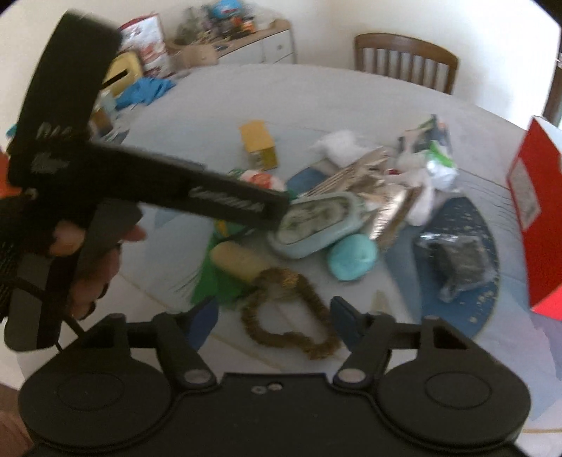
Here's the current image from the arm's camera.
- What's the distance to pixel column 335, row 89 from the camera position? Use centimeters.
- Looks like 43.1 centimeters.
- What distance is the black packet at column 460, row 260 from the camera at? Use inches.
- Depth: 7.0 inches.
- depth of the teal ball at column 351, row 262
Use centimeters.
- 19.2 centimeters.
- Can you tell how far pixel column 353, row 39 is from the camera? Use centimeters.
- Approximately 89.8 centimeters.
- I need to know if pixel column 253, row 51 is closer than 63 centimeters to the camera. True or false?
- false
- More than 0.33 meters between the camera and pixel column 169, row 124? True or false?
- true
